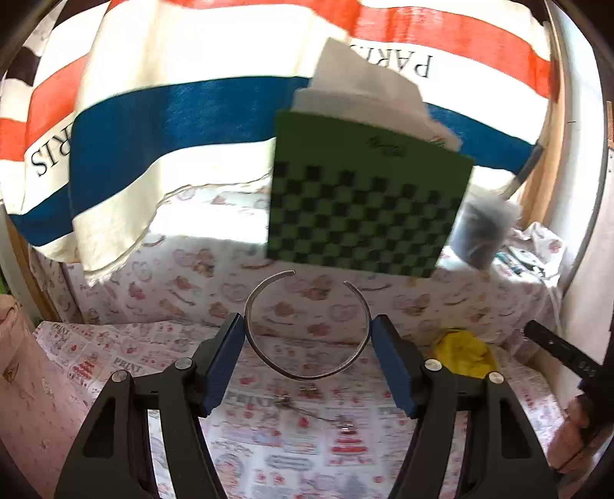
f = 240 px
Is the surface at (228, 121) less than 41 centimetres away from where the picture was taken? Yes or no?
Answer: Yes.
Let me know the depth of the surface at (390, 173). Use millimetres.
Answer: 168 millimetres.
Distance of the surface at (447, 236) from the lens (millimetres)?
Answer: 197 millimetres.
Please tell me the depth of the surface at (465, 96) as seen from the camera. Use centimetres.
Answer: 18.2 centimetres.
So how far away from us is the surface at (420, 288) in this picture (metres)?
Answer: 0.257 metres.
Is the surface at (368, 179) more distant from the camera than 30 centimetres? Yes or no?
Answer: No.
